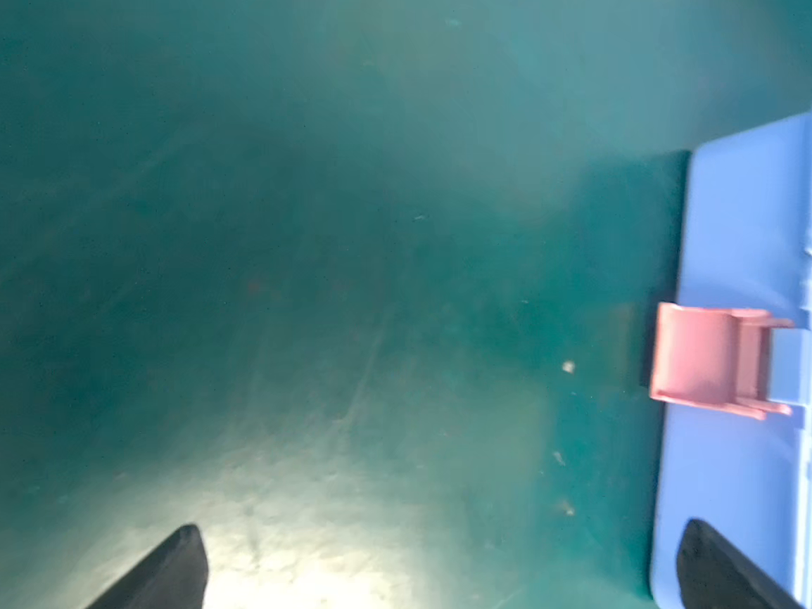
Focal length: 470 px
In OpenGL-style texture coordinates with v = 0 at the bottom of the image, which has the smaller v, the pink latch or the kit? the pink latch
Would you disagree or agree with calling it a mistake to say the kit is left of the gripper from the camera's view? agree
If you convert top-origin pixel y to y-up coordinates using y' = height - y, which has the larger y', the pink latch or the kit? the kit
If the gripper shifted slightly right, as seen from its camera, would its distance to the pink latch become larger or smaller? smaller
